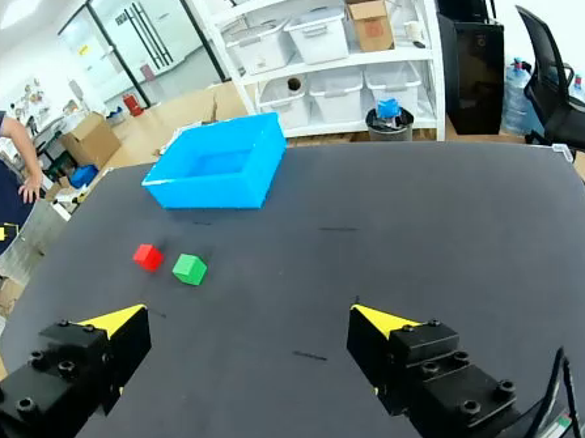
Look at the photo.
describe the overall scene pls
A dark grey tabletop holds an open blue bin and two small blocks, one red and one green, with black and yellow gripper parts at the bottom of the view. Behind it is a white shelf with lidded storage tubs, a black office chair and a small trash bin. Part of a person is visible at the left edge, near some cardboard boxes.

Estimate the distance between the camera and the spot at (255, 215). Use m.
Approximately 0.410 m

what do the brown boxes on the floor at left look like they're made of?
Cardboard, by the look of it

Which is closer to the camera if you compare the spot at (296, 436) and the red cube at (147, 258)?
The spot at (296, 436)

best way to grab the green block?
Close the jaws on two opposite side faces and keep clear of the block beside it.

